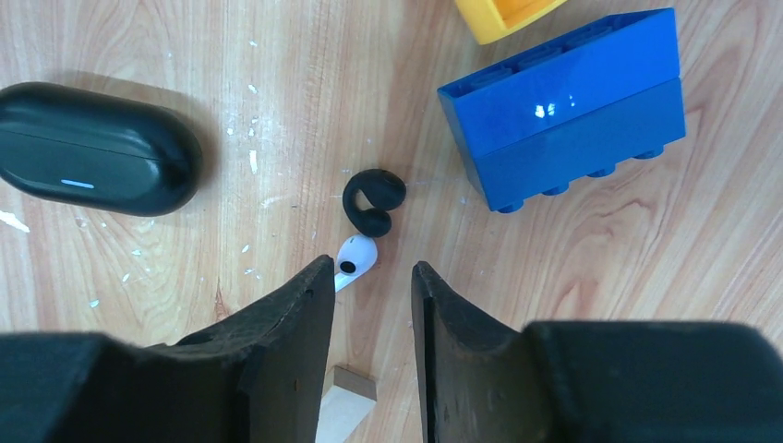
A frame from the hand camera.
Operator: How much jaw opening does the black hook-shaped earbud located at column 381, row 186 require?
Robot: 0.8in
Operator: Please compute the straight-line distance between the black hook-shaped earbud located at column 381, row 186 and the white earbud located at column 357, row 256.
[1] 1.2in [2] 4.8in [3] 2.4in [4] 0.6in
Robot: 1
